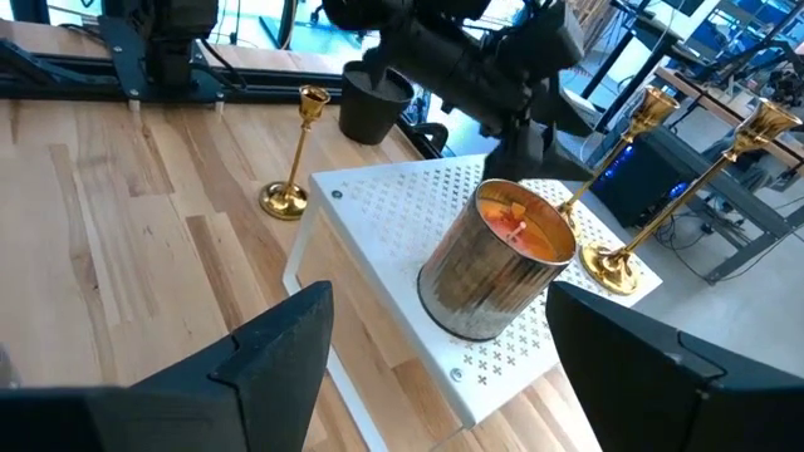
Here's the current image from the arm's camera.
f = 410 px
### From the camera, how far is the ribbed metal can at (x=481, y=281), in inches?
10

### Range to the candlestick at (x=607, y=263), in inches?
16

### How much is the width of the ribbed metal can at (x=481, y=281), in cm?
7

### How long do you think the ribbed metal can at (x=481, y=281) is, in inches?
4

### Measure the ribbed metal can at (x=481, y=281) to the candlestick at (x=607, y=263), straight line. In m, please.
0.22

